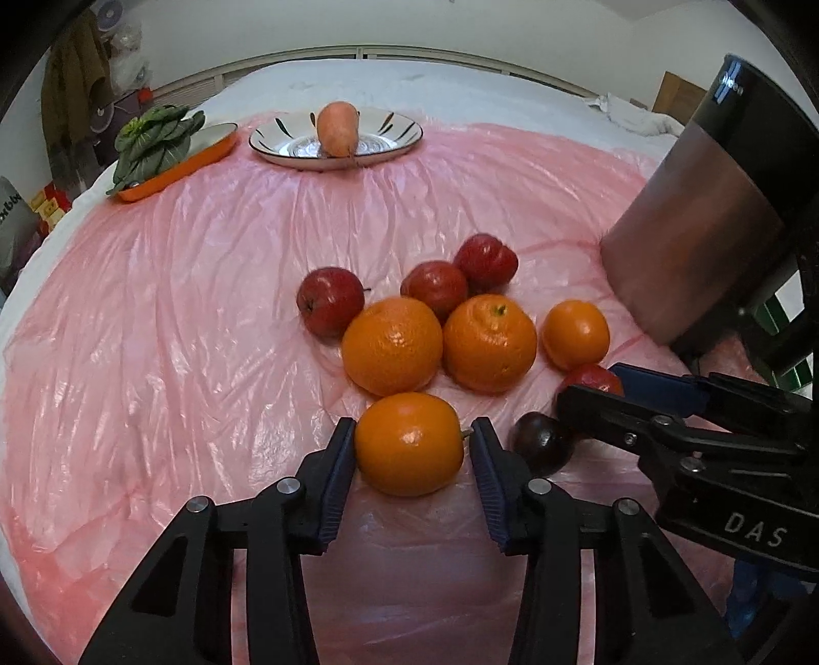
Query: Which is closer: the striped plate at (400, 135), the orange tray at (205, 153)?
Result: The orange tray.
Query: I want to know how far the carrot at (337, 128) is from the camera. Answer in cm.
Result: About 22.5 cm.
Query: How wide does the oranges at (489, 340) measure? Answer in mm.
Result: About 44 mm.
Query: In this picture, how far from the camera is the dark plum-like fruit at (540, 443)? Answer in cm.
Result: About 11.0 cm.
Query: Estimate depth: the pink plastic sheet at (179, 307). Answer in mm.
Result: About 129 mm.
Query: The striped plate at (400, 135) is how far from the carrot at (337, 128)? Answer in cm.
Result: About 11.1 cm.
